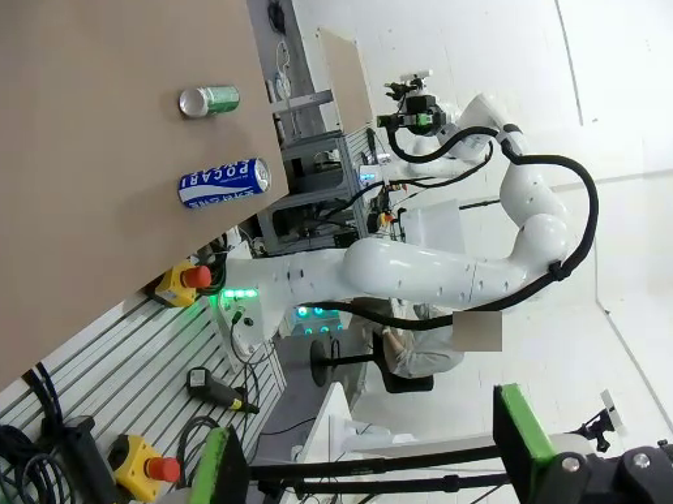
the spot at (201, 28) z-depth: 0.8 m
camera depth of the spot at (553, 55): 3.7 m
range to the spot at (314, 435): 1.1 m
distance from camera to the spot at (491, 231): 4.2 m
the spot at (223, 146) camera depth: 0.8 m
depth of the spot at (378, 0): 4.1 m
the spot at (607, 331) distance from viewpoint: 3.7 m
